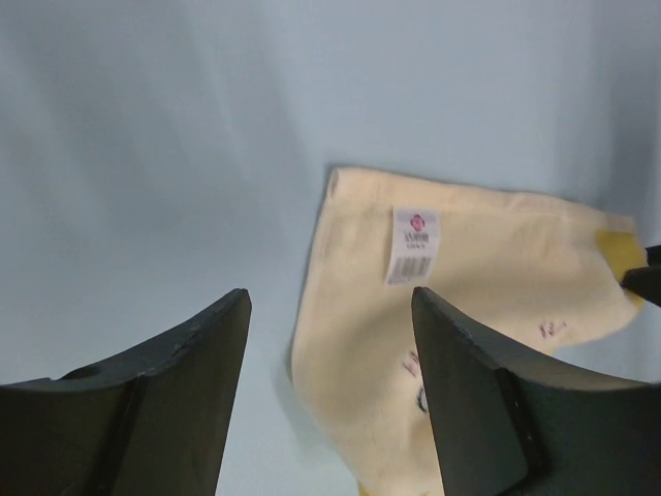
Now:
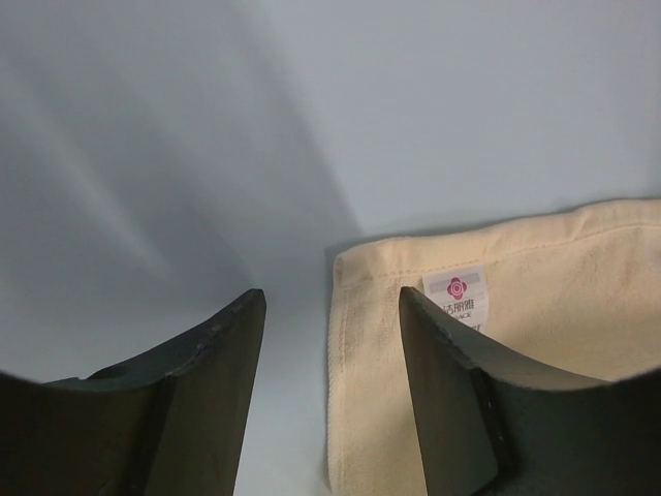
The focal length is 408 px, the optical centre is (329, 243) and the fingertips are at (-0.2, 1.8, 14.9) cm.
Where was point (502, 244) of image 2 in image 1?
[455, 199]
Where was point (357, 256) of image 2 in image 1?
[349, 176]
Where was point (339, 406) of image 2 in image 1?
[312, 298]
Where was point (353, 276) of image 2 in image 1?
[343, 191]
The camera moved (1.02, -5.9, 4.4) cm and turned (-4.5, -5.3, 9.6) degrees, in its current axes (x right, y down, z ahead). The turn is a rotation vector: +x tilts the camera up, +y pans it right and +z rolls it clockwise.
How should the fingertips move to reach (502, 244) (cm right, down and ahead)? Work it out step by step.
In image 1: (455, 199)
Lens distortion: small
Corrected for the turn = (455, 199) rotated by (4.5, 5.3, -9.6) degrees = (487, 140)
Parallax in y = 140 - 244 = -104 px
Pixels from centre = 140 - 243 = -103 px
Depth = (focal length * move down - pixels from centre * move ahead) / parallax = (408 * (-5.9) - (-103) * 4.4) / (-104) = (-2407.2 - (-453.2)) / (-104) = -1954 / (-104) = 18.8 cm
Right of the camera = (x - centre x) * depth / focal length = (502 - 329) * 18.8 / 408 = 8.0 cm
Down from the camera = (y - centre y) * depth / focal length = (244 - 243) * 18.8 / 408 = 0.0 cm
Offset = (right, down, depth) - fingertips = (8.0, 0.0, 18.8) - (-0.2, 1.8, 14.9) = (8.2, -1.8, 3.9) cm
Between the fingers? no
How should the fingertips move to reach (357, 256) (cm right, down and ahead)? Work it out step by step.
In image 1: (349, 176)
Lens distortion: small
Corrected for the turn = (349, 176) rotated by (4.5, 5.3, -9.6) degrees = (373, 136)
Parallax in y = 136 - 256 = -120 px
Pixels from centre = 136 - 243 = -107 px
Depth = (focal length * move down - pixels from centre * move ahead) / parallax = (408 * (-5.9) - (-107) * 4.4) / (-120) = (-2407.2 - (-470.8)) / (-120) = -1936.4 / (-120) = 16.1 cm
Right of the camera = (x - centre x) * depth / focal length = (357 - 329) * 16.1 / 408 = 1.1 cm
Down from the camera = (y - centre y) * depth / focal length = (256 - 243) * 16.1 / 408 = 0.5 cm
Offset = (right, down, depth) - fingertips = (1.1, 0.5, 16.1) - (-0.2, 1.8, 14.9) = (1.3, -1.3, 1.2) cm
Between the fingers? no
